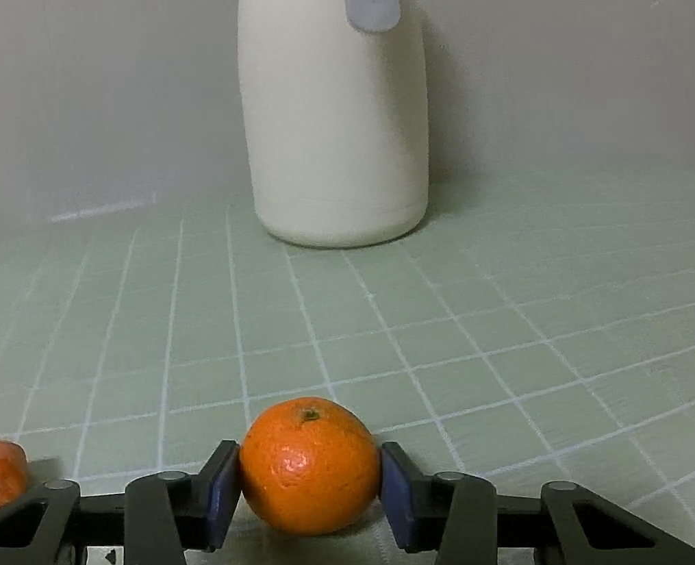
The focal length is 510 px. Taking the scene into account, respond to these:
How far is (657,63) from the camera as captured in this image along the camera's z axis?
1.528 ft

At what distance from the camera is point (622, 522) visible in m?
0.077

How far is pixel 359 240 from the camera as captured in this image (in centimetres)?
34.2

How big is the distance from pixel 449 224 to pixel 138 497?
0.330 m

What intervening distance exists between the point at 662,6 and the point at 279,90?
46.8 cm

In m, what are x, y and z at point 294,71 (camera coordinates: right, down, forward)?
(-0.030, -0.128, 0.290)

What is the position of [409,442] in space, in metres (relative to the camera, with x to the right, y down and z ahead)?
(0.025, 0.061, 0.191)

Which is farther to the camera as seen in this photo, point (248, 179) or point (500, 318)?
point (248, 179)

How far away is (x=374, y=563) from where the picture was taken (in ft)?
0.470

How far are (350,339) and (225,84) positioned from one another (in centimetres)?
26.8

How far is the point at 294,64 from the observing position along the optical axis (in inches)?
11.36

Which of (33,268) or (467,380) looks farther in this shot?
(33,268)

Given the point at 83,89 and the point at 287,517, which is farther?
the point at 83,89

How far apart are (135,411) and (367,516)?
117 mm

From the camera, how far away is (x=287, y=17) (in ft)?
0.904

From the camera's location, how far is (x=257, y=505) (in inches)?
5.08

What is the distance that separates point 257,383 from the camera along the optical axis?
0.226 m

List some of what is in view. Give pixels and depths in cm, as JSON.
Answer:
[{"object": "small orange", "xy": [311, 474], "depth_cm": 12.5}, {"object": "jug", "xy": [332, 85], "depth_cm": 29.2}, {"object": "bench", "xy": [517, 338], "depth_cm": 24.9}]
